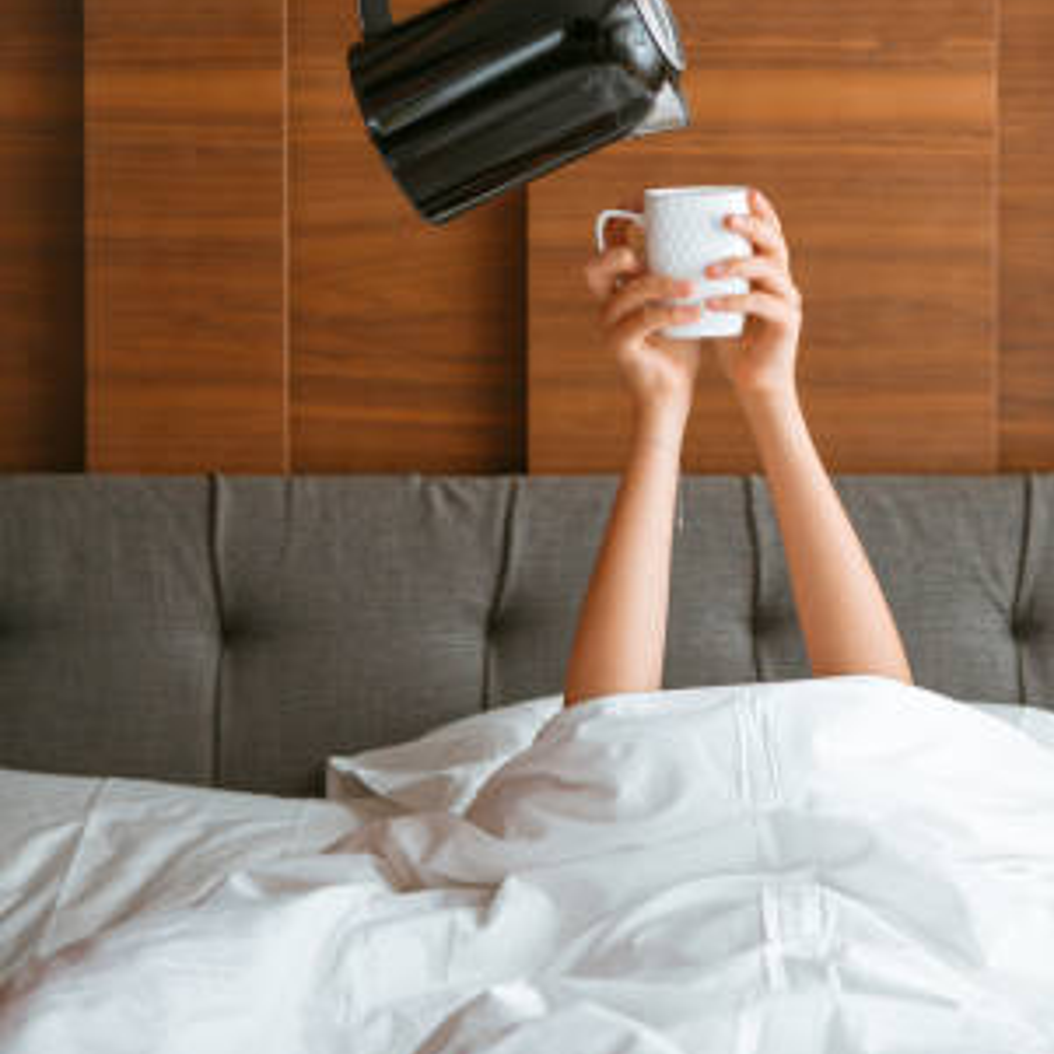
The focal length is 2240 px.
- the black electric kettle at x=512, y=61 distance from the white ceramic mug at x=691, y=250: 20cm.
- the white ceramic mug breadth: 11cm.
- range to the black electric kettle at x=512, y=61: 140cm.
